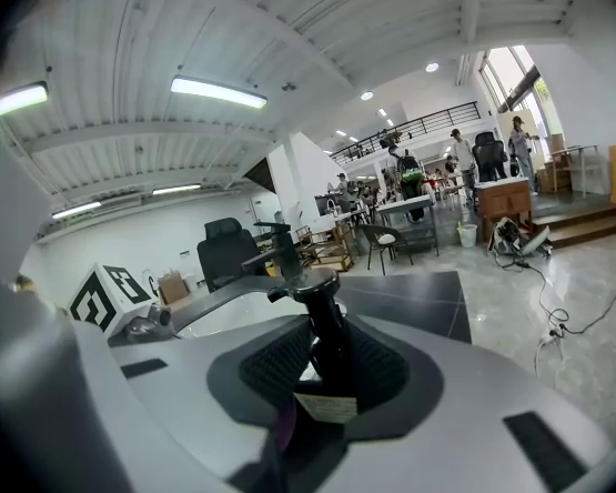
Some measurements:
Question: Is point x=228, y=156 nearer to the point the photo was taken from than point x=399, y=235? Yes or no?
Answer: no

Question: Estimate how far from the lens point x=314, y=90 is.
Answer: It's roughly 208 cm from the lens.

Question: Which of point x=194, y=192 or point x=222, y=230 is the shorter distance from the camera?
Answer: Point x=222, y=230 is closest.

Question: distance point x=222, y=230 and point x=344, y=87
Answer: Close to 276 cm.

